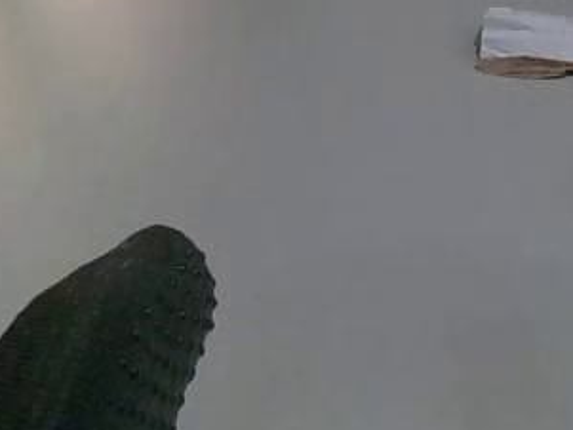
deeper of the surface at (202,145) and the surface at (370,358) - The surface at (202,145)
foreground pick, the surface at (84,33) vs the surface at (436,419) - The surface at (436,419)
the surface at (101,75) depth - 0.339 m
3D dist the surface at (84,33) to the surface at (463,352) - 0.280 m
proximity winner the surface at (296,59) vs the surface at (463,352) - The surface at (463,352)
